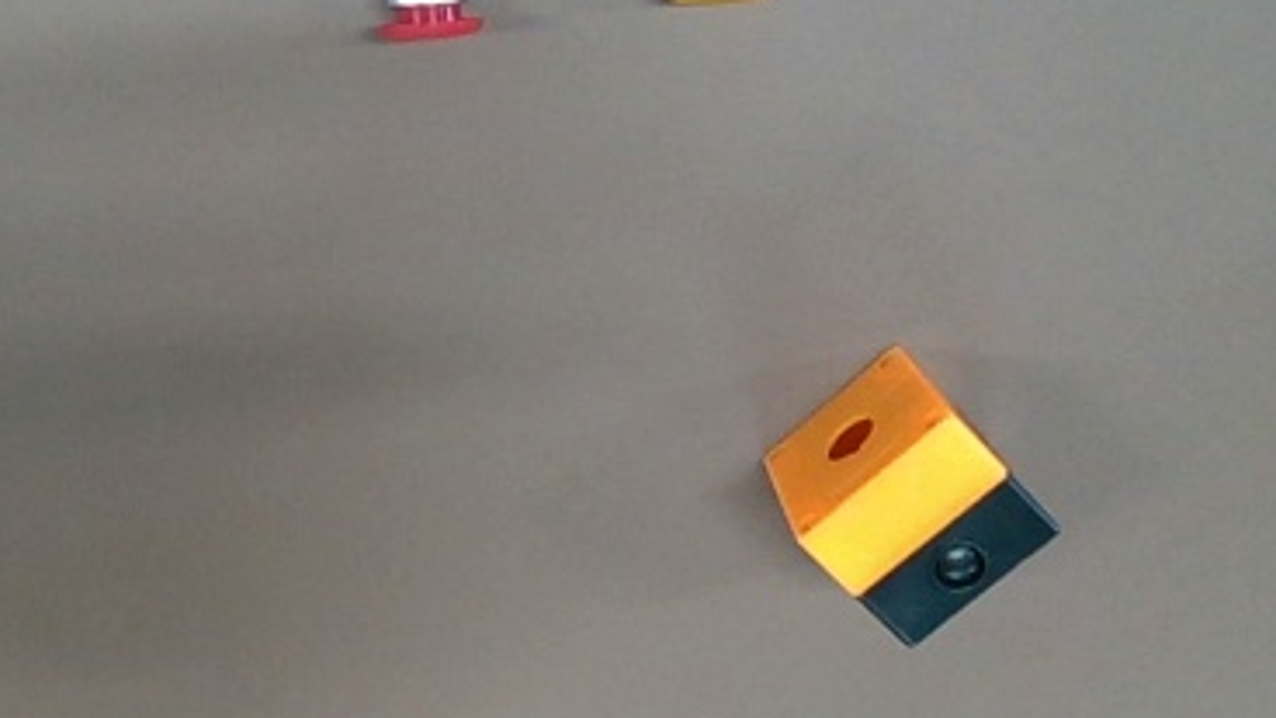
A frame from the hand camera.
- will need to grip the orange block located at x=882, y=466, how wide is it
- 3 in, roughly.
